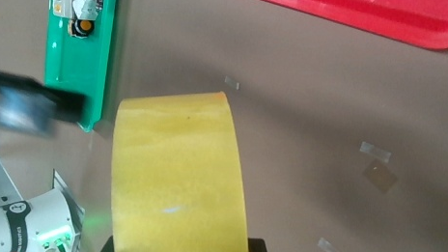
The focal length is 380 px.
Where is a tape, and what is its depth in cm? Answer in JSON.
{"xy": [180, 234], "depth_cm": 12.9}
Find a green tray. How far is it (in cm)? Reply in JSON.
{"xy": [77, 62], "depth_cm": 84.2}
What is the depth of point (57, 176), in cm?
101.7
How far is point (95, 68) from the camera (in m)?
0.784
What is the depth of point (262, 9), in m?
0.462
